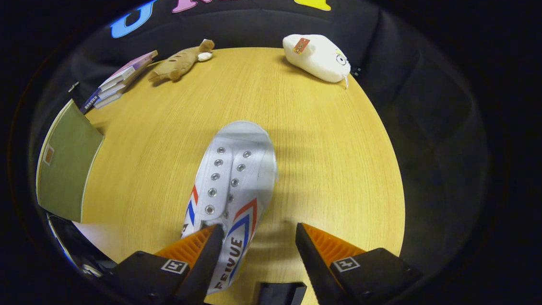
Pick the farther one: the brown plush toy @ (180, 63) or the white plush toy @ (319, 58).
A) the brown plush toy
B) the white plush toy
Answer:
A) the brown plush toy
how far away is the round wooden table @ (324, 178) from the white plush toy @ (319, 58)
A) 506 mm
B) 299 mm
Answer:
B) 299 mm
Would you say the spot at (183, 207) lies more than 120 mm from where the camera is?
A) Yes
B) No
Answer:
A) Yes
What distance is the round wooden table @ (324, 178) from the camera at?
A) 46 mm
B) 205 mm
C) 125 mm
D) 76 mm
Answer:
B) 205 mm
